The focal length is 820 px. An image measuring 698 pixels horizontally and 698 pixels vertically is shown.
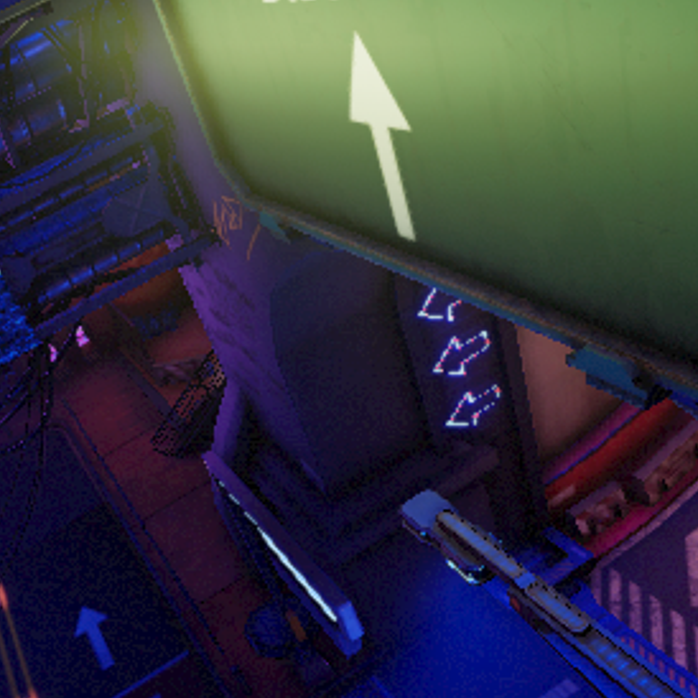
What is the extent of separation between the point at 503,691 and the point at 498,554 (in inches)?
604

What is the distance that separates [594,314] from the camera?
5935mm

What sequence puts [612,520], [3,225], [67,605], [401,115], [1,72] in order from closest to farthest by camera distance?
[401,115]
[1,72]
[3,225]
[612,520]
[67,605]

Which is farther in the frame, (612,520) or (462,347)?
(612,520)

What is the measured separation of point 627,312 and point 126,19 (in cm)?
1007

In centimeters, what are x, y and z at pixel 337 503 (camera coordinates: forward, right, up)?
(1770, -33, -345)

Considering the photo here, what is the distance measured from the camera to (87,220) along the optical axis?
14.3 m

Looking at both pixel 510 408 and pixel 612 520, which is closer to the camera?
pixel 510 408

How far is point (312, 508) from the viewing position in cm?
1823

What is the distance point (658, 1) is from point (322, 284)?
35.1ft

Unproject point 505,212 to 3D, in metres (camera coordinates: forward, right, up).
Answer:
(6.23, 1.04, 0.91)

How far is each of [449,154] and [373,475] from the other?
12.3 meters

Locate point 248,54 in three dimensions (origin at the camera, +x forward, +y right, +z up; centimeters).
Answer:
(854, -108, 286)

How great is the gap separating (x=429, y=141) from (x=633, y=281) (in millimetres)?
1977

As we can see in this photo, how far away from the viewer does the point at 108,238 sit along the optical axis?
14.4 m

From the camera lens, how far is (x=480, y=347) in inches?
721

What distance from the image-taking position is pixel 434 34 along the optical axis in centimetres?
595

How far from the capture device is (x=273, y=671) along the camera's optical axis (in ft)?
64.5

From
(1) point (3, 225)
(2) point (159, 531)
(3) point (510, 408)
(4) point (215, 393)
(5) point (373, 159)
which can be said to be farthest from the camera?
(4) point (215, 393)

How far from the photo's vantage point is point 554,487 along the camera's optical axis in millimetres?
21410

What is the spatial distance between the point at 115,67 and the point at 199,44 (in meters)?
5.27

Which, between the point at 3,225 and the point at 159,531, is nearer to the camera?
the point at 3,225

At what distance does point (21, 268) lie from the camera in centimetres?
1331
